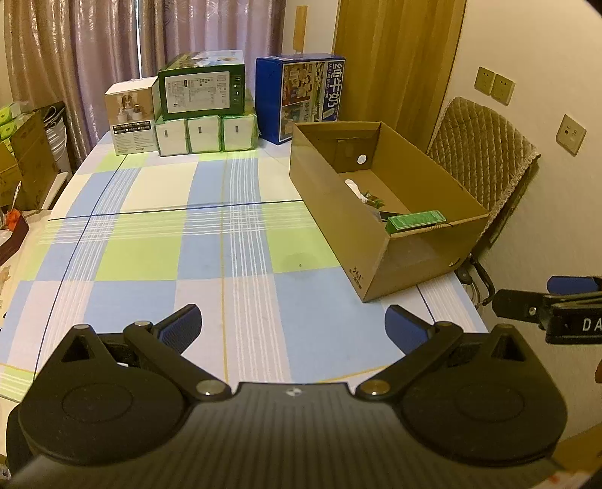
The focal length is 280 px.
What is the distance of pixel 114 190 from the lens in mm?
536

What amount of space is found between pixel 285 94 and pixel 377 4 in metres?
0.48

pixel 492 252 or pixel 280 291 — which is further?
pixel 492 252

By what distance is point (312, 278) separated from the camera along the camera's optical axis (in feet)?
1.37

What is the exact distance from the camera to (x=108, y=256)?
0.41 meters

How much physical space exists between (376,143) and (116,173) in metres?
0.63

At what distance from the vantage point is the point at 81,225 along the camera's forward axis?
45.0cm

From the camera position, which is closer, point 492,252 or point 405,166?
point 405,166

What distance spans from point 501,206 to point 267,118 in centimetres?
72.8

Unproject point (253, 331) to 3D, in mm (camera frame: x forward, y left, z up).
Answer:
(345, 52, -119)

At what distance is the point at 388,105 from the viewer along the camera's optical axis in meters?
0.91

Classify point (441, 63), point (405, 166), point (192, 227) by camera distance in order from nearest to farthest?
point (192, 227) < point (405, 166) < point (441, 63)

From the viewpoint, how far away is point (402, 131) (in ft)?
3.27

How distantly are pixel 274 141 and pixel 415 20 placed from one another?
67.4cm

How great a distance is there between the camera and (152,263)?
40.9 centimetres

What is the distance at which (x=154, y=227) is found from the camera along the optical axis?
1.535 feet

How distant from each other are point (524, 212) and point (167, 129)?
1046 mm

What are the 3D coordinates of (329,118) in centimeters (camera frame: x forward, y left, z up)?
(81.8, -11.1, 37.5)

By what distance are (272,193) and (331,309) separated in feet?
0.92

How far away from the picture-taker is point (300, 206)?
53.9cm

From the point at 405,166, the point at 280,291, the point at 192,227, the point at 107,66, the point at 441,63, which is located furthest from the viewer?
the point at 107,66

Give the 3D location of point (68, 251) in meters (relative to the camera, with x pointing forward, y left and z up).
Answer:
(0.400, 0.419, -0.023)

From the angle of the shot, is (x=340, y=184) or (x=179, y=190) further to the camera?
(x=179, y=190)
